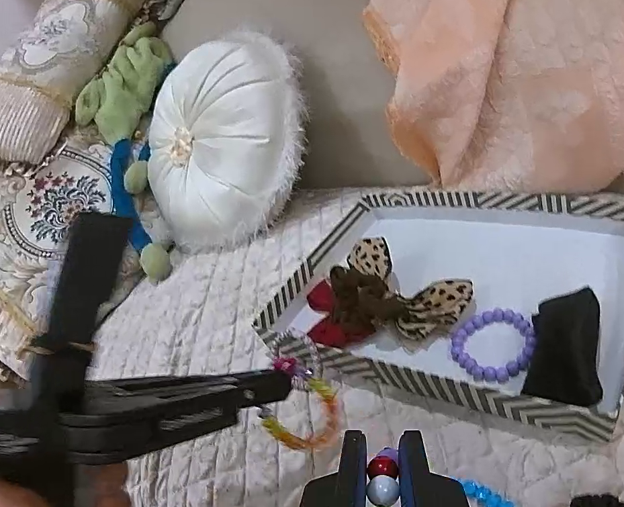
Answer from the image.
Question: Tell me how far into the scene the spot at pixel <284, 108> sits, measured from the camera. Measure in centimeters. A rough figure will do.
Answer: About 59 cm from the camera.

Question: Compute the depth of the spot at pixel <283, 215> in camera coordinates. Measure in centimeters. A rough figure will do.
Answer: I'd estimate 69 cm.

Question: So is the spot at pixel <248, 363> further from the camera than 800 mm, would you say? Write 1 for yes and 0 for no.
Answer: 0

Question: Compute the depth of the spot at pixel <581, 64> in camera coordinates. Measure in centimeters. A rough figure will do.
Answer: Around 32 cm.

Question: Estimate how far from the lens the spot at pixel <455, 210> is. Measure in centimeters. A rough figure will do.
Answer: Close to 44 cm.

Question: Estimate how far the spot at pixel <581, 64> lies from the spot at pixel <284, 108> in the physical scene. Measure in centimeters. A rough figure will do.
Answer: Close to 40 cm.

